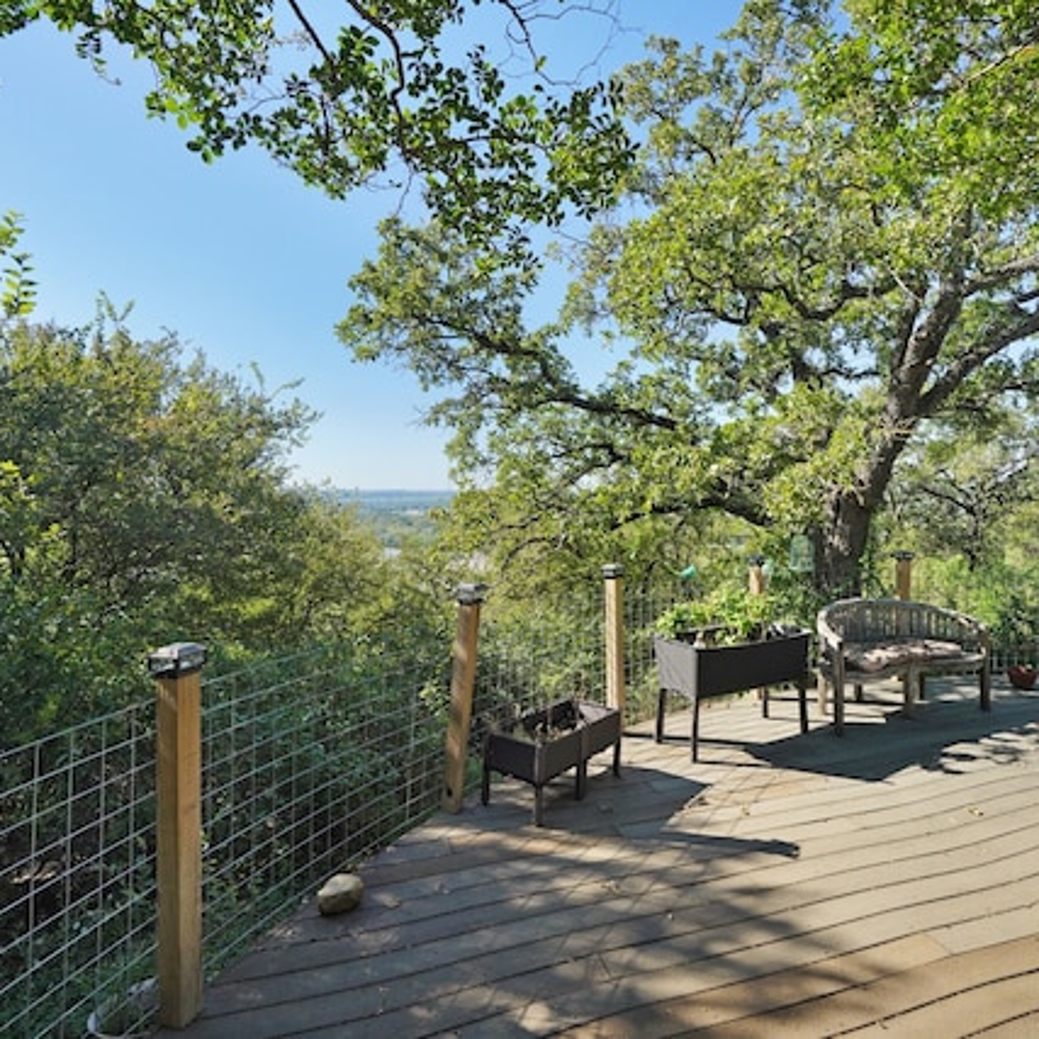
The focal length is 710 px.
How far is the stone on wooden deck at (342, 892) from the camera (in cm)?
248.8
